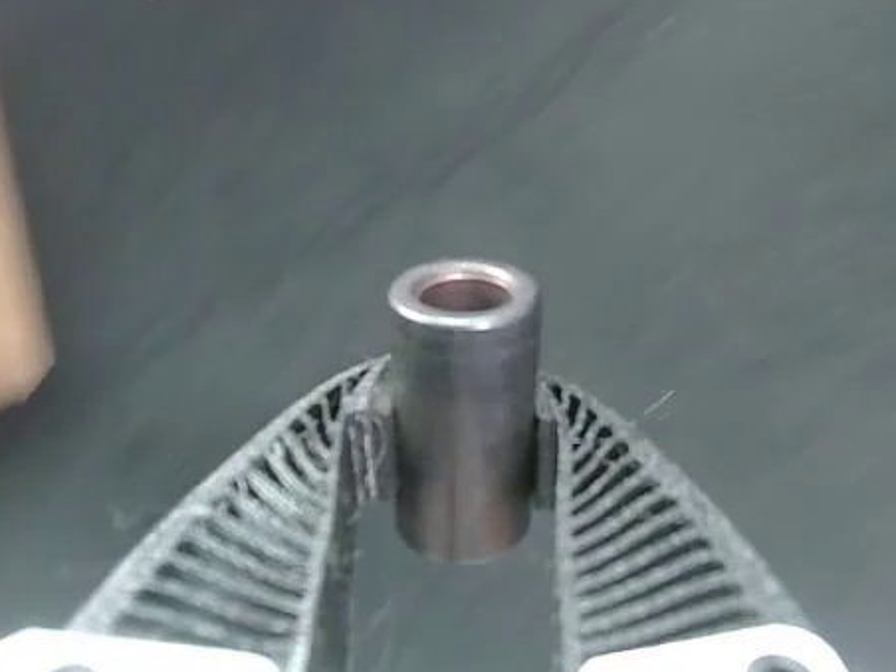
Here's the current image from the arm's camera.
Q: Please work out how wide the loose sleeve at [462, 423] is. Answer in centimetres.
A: Maybe 1.9cm.
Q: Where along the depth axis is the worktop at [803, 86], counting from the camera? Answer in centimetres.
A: Roughly 28.8cm.
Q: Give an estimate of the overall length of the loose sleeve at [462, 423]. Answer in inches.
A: 1.7in.
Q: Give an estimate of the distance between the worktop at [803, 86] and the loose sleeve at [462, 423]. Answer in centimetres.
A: Around 21.5cm, point to point.
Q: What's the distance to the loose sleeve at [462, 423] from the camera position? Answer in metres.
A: Looks like 0.117m.
